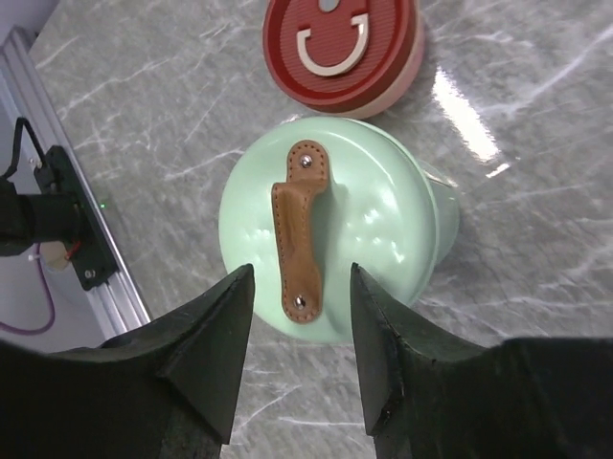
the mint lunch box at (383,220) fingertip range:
4 centimetres
